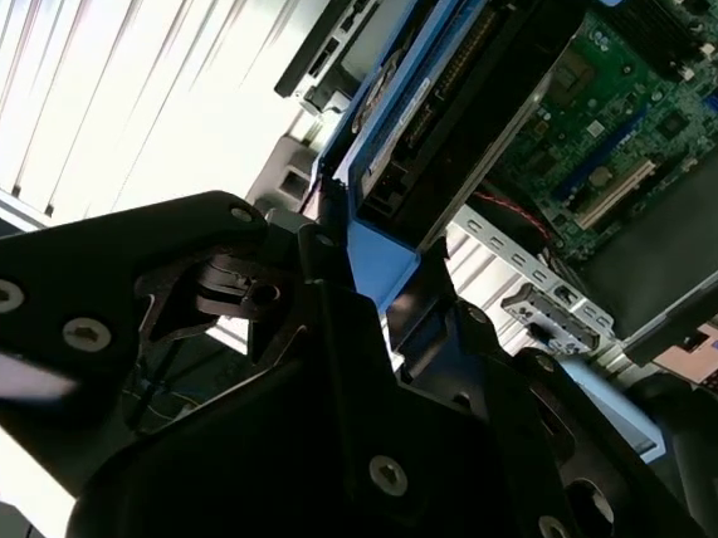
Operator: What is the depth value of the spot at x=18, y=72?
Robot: 47.8 centimetres
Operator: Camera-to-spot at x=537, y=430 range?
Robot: 9.0 centimetres
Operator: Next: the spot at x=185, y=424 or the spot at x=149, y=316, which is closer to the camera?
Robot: The spot at x=185, y=424
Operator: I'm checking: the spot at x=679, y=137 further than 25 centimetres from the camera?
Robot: Yes
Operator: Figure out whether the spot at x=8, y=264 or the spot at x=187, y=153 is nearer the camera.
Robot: The spot at x=8, y=264
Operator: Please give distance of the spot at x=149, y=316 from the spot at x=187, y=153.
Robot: 46.2 centimetres
